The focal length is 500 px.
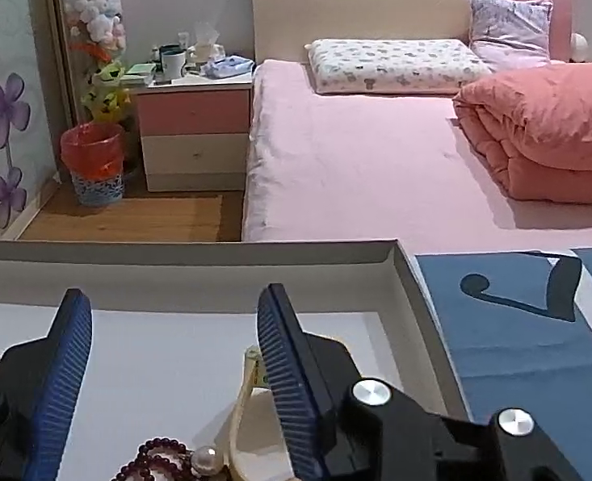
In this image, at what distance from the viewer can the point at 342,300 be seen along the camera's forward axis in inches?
11.50

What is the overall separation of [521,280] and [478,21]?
1.860 meters

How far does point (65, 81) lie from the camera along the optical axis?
6.589 feet

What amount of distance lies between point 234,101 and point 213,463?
1.709 meters

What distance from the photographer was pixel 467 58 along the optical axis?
1690 mm

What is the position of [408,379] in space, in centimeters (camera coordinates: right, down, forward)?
(5.8, 6.9, 24.0)

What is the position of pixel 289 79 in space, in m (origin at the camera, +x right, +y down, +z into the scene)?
(-0.011, -0.586, 1.772)

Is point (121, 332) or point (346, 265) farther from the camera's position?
point (346, 265)

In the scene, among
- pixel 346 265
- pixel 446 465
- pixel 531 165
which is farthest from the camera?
pixel 531 165

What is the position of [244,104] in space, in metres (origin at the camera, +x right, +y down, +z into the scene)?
(-0.183, -0.498, 1.780)

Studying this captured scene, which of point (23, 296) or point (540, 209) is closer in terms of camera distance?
point (23, 296)

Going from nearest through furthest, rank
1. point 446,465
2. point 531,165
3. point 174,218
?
point 446,465, point 531,165, point 174,218

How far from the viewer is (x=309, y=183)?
1.110 metres

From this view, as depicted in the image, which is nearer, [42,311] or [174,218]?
[42,311]

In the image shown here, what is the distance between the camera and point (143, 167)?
6.668ft

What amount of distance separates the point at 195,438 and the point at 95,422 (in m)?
0.048

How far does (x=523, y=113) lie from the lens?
97.7 cm

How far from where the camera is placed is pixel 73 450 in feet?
0.639

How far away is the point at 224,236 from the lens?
1711 millimetres

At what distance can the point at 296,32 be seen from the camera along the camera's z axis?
1.910 m

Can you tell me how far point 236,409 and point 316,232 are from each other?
2.514 feet

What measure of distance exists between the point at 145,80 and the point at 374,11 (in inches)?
38.27

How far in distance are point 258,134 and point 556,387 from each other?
4.097 feet
